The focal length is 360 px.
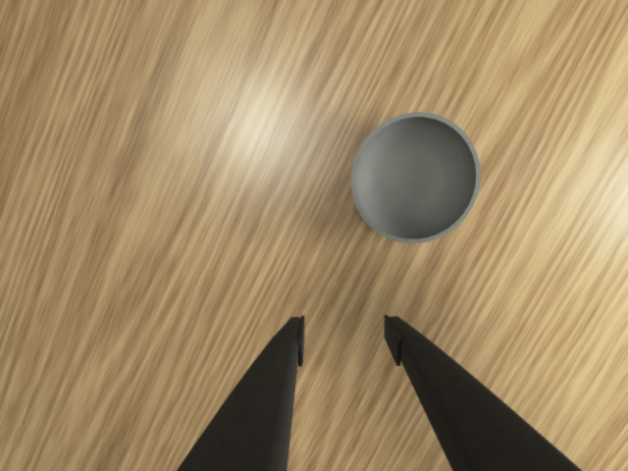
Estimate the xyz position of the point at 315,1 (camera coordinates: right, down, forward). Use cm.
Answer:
(0.1, -15.8, 24.4)

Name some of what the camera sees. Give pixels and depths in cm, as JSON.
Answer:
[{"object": "bowl", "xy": [415, 178], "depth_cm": 26.0}]

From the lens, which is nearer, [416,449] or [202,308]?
[202,308]

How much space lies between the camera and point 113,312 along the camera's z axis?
0.28 m

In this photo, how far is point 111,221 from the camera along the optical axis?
265 mm

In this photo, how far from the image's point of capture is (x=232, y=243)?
0.883 feet

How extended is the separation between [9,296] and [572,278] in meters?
0.43

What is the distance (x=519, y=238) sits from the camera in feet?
0.89

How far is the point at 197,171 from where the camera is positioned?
10.25 inches

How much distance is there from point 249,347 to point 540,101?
0.28m

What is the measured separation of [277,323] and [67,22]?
0.26m

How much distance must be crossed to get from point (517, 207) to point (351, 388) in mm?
189

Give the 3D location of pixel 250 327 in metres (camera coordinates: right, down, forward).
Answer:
(-0.049, 0.071, 0.280)

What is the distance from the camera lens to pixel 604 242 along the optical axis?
0.898 ft

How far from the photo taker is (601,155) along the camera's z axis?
0.864 feet

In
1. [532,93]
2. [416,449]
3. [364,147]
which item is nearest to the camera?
[364,147]

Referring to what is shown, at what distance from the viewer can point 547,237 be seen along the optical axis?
272 millimetres
